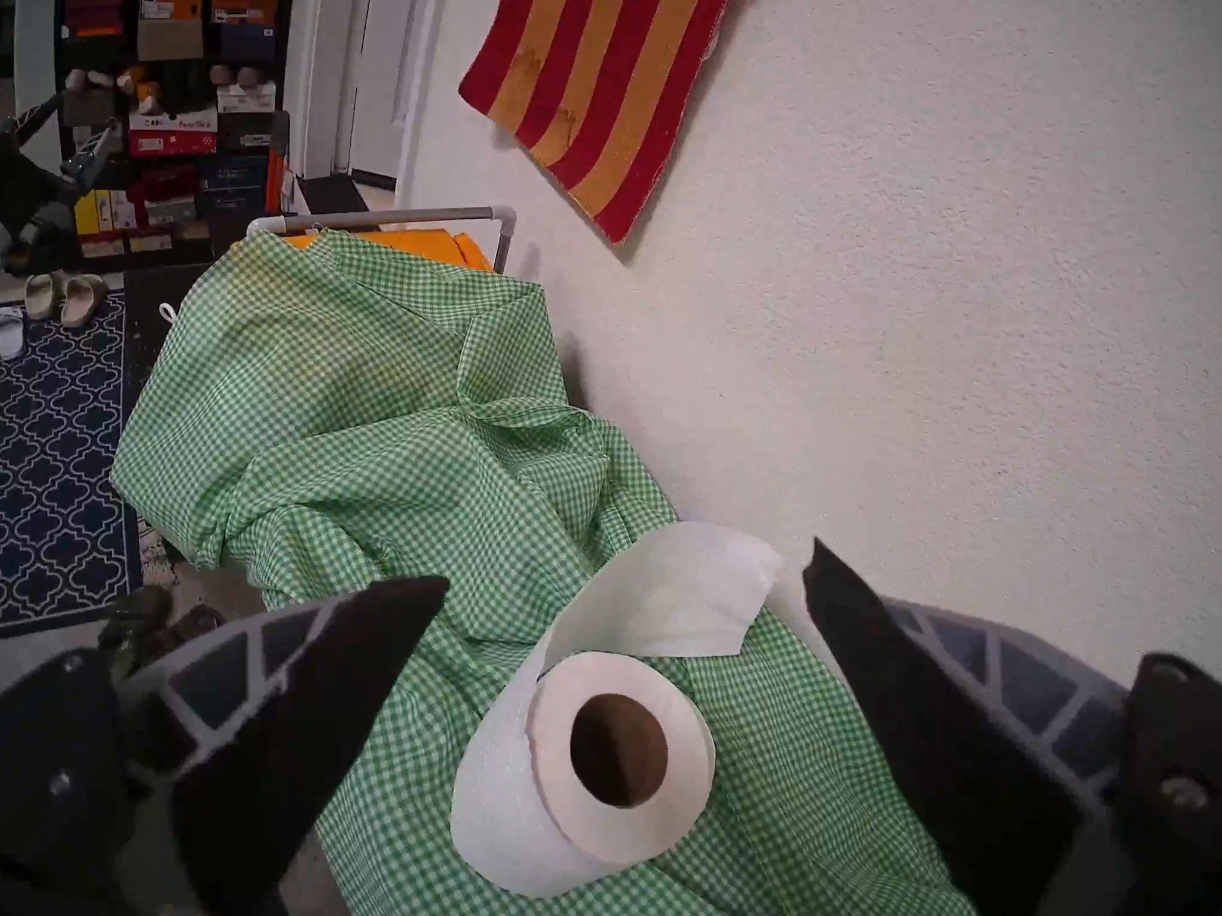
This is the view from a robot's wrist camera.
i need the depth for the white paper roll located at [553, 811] approximately 0.203 m
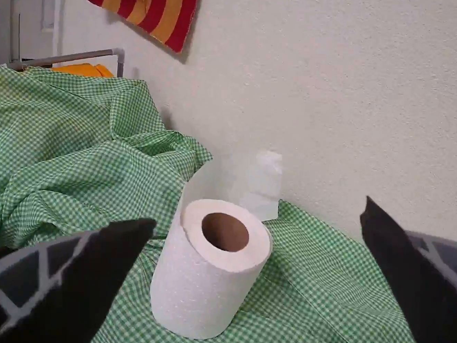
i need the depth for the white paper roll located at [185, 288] approximately 0.273 m
